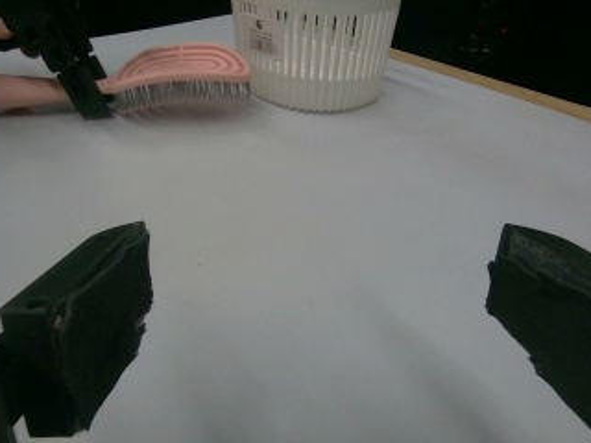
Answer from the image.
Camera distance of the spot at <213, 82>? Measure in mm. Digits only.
350
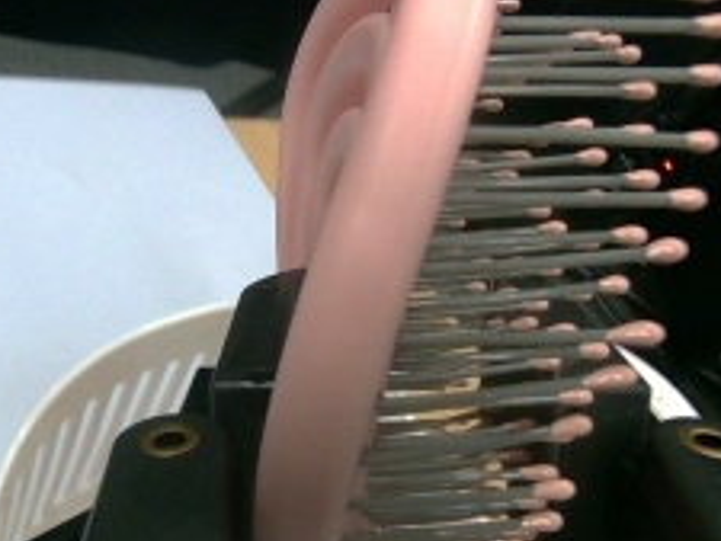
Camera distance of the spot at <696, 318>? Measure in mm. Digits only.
1667
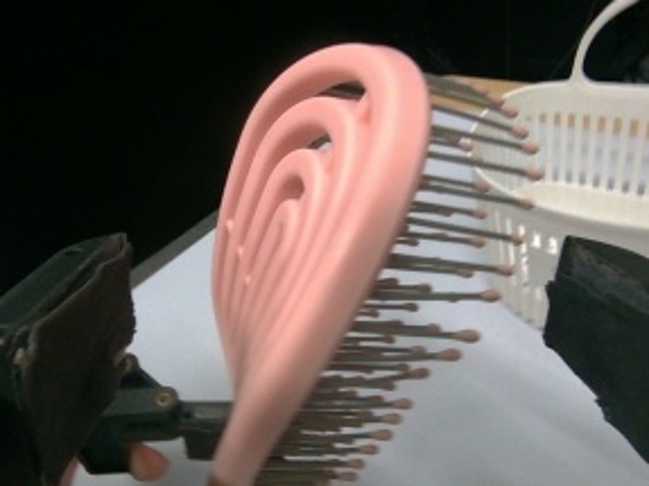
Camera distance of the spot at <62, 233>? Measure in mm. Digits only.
1120
